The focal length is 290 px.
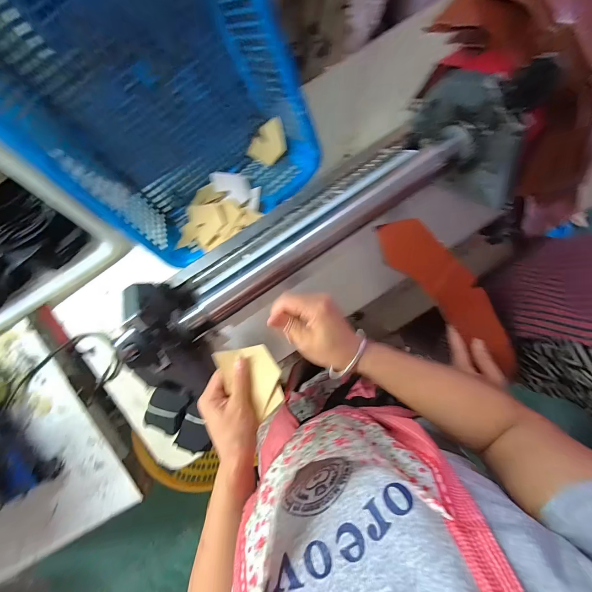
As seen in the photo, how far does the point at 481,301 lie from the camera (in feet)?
1.413

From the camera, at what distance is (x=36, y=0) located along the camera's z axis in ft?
1.159

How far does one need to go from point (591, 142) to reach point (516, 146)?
4.07 inches

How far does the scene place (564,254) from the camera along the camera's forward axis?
50.0 centimetres

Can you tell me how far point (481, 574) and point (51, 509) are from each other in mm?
829

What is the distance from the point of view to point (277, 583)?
0.203m

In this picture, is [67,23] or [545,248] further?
[545,248]

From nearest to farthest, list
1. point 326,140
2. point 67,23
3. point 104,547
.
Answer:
point 67,23 → point 326,140 → point 104,547

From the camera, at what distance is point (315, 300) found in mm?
298

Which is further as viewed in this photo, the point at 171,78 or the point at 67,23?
the point at 171,78

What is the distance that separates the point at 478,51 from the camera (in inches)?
16.03

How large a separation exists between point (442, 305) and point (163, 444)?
62.9 centimetres

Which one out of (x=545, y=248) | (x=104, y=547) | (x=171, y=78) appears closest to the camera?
(x=171, y=78)

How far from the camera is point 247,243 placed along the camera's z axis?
0.459m

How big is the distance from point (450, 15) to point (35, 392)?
959mm

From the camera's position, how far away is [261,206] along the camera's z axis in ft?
1.803

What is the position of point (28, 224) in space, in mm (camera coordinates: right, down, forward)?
(-479, -128, 511)

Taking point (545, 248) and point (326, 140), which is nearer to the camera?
point (545, 248)

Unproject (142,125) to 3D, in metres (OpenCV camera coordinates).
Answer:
(-0.261, -0.289, 0.485)

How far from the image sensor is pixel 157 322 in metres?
0.365

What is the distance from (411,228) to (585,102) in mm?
234

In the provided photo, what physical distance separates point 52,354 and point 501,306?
33.71 inches

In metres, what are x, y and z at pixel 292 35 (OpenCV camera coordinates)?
(-0.009, -0.672, 0.738)
